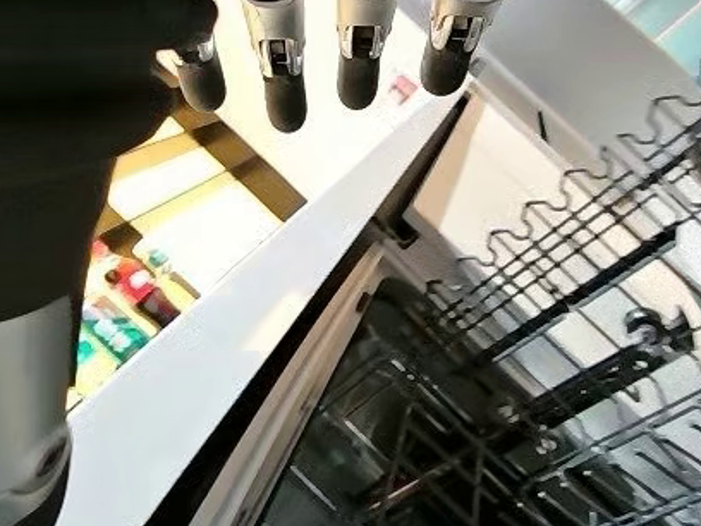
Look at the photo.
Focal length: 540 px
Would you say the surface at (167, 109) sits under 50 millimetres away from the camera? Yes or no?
No
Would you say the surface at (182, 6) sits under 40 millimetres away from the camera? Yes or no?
No
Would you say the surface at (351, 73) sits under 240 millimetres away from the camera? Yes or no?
Yes
